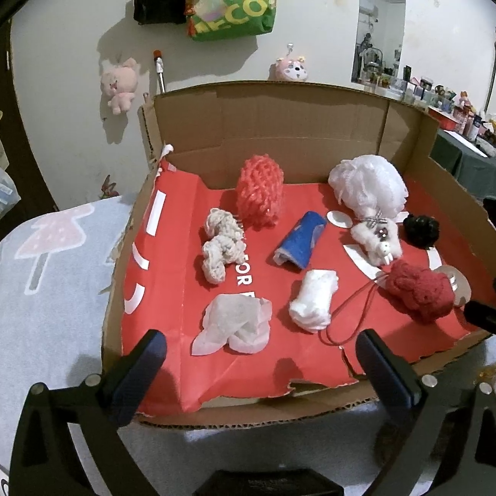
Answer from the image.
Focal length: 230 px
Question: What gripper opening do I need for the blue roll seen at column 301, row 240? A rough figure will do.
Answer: About 3 centimetres

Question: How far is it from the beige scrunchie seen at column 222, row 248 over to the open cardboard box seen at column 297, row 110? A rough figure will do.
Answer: About 18 centimetres

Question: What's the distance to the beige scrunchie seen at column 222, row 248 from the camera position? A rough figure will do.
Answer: About 18 centimetres

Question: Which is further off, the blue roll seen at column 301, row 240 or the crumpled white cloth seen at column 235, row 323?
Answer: The blue roll

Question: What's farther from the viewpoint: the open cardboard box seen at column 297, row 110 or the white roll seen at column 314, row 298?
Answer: The open cardboard box

